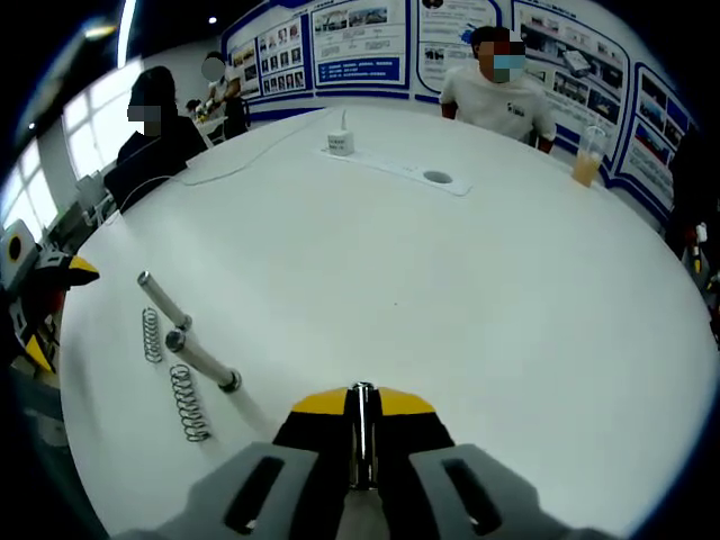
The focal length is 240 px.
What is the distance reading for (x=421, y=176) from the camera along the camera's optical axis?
301 mm

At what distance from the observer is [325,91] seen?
203.6 centimetres

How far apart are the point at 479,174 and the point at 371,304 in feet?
0.97

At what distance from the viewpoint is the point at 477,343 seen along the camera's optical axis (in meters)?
0.14

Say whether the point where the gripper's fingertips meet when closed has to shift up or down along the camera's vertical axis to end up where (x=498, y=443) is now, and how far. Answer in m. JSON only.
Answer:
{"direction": "down", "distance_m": 0.033}

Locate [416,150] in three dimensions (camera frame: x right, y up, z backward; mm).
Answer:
(97, 234, -383)

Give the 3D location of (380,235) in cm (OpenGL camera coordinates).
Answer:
(1.5, 3.8, -21.2)

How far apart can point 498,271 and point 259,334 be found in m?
0.20

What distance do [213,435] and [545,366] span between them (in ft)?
0.72

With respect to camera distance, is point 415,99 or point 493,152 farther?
point 415,99

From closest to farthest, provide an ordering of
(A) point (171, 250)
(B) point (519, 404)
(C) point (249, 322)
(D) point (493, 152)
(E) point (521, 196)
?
(B) point (519, 404)
(C) point (249, 322)
(A) point (171, 250)
(E) point (521, 196)
(D) point (493, 152)

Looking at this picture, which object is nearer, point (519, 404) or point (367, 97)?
point (519, 404)

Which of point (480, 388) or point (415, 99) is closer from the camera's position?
point (480, 388)

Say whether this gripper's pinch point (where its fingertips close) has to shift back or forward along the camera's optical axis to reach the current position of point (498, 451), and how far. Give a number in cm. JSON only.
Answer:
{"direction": "back", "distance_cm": 3.5}

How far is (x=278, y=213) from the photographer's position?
244 millimetres

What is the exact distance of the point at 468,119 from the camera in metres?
0.71

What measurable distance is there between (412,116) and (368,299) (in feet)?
2.45

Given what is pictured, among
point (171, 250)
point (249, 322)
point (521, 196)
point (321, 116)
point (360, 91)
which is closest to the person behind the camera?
point (249, 322)

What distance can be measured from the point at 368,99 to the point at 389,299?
2.47 m

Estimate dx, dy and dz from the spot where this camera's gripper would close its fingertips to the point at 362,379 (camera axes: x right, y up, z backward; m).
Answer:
(-0.005, 0.003, -0.001)

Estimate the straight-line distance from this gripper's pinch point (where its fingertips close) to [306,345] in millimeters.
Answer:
47

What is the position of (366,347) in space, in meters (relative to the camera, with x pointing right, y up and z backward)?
(0.001, -0.043, -0.141)

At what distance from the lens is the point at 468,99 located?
640 millimetres

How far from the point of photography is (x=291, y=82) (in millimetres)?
2143

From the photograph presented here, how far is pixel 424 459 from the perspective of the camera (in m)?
0.05

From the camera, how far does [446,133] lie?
50.1 cm

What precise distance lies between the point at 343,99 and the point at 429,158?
2402 millimetres
